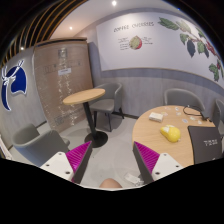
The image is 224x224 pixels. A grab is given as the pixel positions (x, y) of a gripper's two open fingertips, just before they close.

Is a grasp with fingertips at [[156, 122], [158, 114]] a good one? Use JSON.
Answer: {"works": true}

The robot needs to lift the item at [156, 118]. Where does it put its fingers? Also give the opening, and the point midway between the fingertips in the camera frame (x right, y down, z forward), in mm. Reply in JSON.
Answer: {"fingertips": [[148, 116], [164, 119]], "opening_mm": 85, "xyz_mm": [218, 31, 392]}

